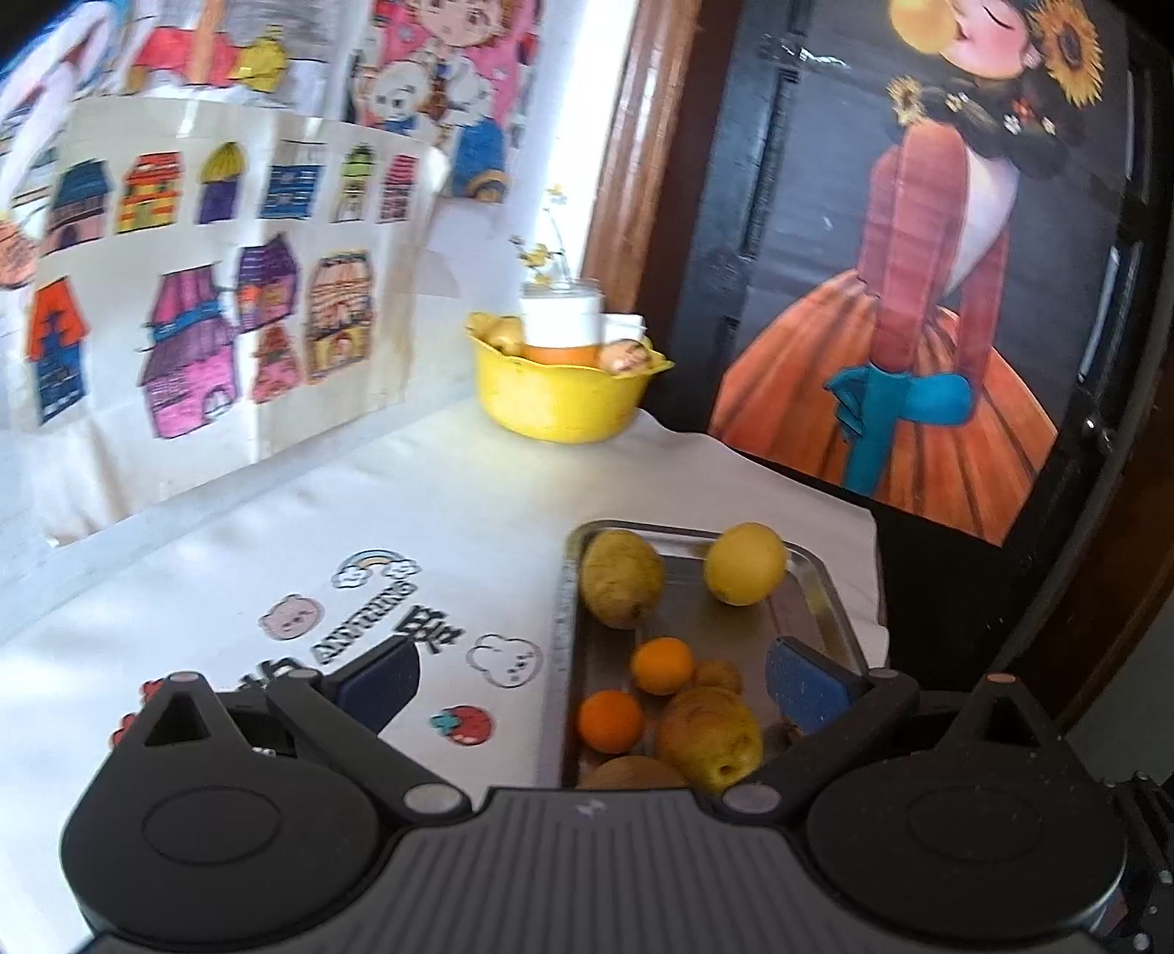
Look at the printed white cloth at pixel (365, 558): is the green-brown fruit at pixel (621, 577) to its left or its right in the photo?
Right
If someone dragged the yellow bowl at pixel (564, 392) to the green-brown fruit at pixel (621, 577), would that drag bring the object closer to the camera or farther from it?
Closer
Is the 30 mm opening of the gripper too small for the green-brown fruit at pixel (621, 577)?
Yes
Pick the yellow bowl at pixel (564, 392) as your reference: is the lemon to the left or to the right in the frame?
Right
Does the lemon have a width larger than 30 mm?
Yes
